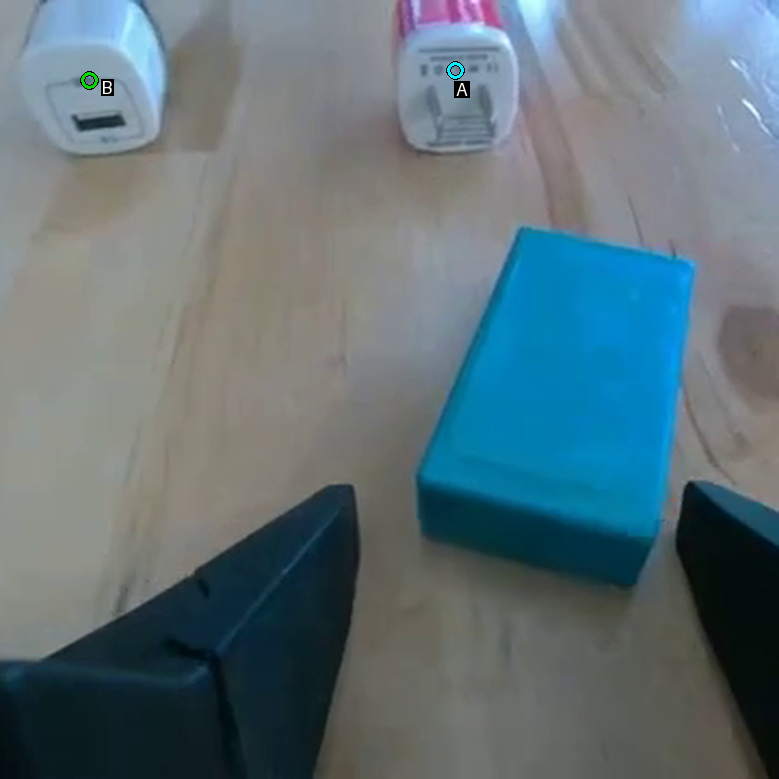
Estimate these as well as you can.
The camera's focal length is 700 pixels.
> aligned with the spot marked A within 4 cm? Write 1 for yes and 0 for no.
0
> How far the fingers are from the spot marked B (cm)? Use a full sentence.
The straight-line distance between the gripper tips and the spot marked B is 14.2 cm.
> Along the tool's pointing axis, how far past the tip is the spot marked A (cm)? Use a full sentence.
In the gripper's forward direction, the gap from the tips to the spot marked A measures 8.1 cm.
